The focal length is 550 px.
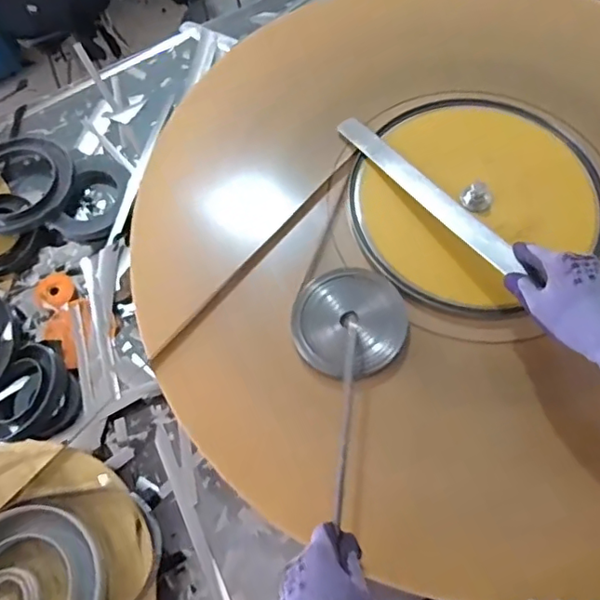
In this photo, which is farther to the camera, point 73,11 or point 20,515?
point 73,11

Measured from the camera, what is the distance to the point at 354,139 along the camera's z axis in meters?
0.699

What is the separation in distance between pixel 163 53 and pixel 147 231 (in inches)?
14.90

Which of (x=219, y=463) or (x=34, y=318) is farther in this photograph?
(x=34, y=318)

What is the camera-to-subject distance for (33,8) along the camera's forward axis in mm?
1274

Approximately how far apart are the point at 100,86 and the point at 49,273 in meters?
0.321

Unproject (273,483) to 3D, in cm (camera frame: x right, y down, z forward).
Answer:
(-2.5, 17.7, 55.7)

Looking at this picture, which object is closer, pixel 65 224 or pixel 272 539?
pixel 272 539

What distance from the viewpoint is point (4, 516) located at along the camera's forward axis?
1.858 ft

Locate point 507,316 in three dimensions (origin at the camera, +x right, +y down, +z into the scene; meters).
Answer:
(0.223, 0.017, 0.587)

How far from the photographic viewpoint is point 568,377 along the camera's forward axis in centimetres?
64.2

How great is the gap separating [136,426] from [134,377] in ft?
0.183

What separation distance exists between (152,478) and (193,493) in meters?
0.049

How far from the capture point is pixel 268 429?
580 millimetres

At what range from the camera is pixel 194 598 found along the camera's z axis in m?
0.581

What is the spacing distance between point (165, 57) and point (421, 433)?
0.700 metres

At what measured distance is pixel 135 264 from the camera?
66.2 centimetres

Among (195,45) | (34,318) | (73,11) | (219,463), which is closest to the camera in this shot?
(219,463)

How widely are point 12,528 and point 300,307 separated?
35.4 centimetres

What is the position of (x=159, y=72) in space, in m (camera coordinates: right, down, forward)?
(-0.225, -0.367, 0.865)

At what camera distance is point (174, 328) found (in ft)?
2.094

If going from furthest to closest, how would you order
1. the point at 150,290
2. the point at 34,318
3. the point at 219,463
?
the point at 34,318 > the point at 150,290 > the point at 219,463

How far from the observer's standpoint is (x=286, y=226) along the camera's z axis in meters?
0.673
